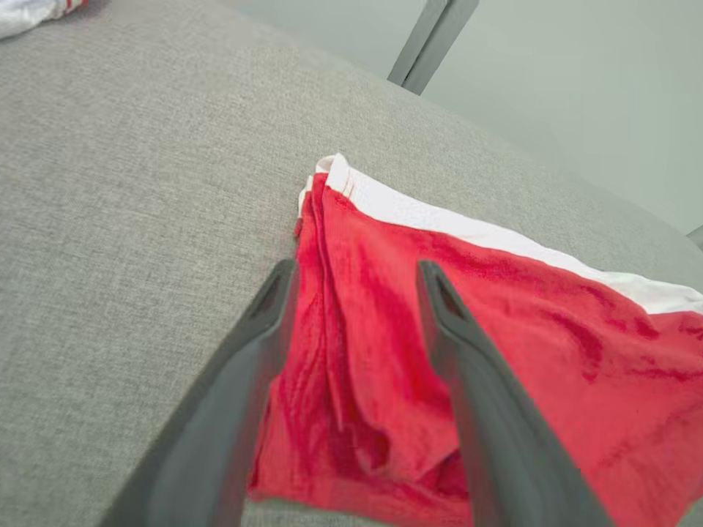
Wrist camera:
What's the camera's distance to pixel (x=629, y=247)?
377 mm

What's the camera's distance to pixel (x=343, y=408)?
141 mm

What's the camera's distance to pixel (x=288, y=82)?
268 mm

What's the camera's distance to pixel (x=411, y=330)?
157 mm

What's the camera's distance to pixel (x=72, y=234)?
138 mm

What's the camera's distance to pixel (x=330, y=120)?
258 mm

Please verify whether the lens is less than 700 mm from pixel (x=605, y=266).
yes

